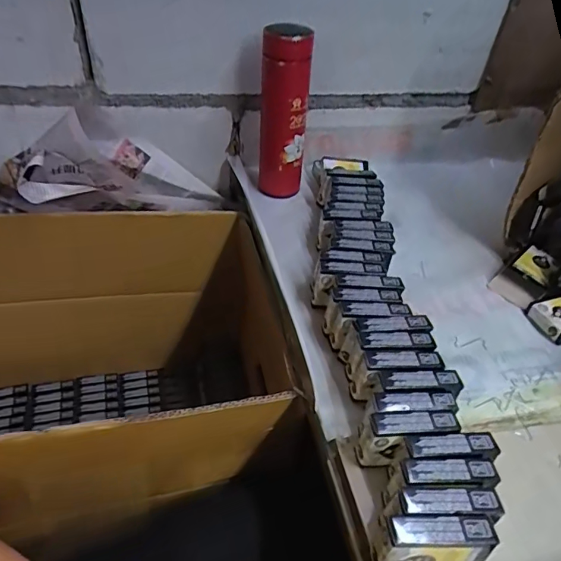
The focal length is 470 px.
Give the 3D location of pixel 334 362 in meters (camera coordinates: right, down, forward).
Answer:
(0.056, 0.084, 0.484)

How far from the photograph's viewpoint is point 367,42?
710 millimetres

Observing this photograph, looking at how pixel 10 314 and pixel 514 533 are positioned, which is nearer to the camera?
pixel 514 533

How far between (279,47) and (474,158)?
0.48 meters

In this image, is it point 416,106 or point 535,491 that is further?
point 416,106

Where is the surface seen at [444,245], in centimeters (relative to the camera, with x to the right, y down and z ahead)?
(23.3, -5.0, 67.5)

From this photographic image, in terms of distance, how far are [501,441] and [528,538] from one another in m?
0.09

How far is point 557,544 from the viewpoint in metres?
0.37

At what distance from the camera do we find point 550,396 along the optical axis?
1.598 ft

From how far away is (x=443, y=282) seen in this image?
0.61m

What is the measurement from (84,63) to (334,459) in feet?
1.86

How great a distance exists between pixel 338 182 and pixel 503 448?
1.290 ft

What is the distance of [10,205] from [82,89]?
0.609 feet

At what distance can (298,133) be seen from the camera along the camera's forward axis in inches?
26.66

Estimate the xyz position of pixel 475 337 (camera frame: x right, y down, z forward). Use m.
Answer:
(0.221, 0.064, 0.535)

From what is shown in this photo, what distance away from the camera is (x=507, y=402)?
473 mm

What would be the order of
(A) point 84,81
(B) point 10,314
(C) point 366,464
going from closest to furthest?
(C) point 366,464 → (A) point 84,81 → (B) point 10,314

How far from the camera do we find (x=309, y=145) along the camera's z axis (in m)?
0.79

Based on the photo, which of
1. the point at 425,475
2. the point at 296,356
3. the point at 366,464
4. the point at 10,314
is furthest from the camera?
the point at 10,314

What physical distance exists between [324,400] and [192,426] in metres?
0.13

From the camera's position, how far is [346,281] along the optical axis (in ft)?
1.64

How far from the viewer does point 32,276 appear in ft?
2.34

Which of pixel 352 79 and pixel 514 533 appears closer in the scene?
pixel 514 533
